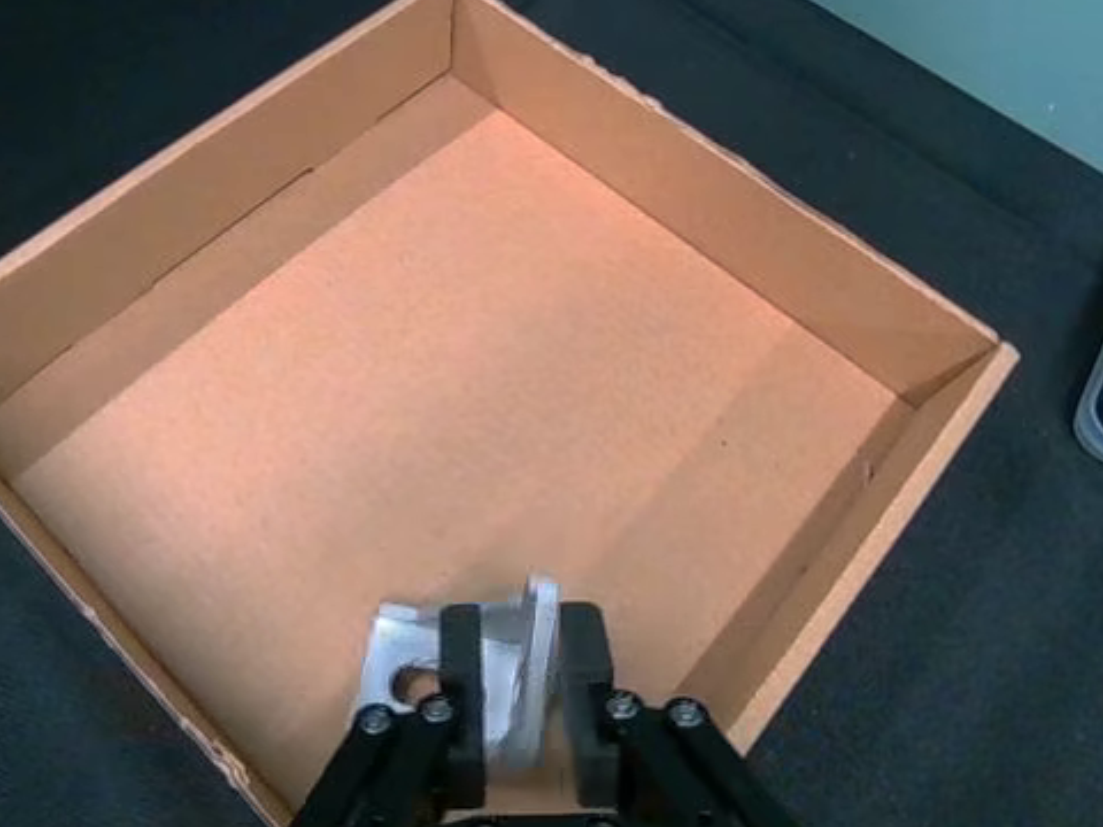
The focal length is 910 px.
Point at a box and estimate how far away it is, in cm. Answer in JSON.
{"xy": [444, 325], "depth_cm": 26.7}
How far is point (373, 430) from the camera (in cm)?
24.7
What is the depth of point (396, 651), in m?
0.208
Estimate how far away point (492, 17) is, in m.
0.288
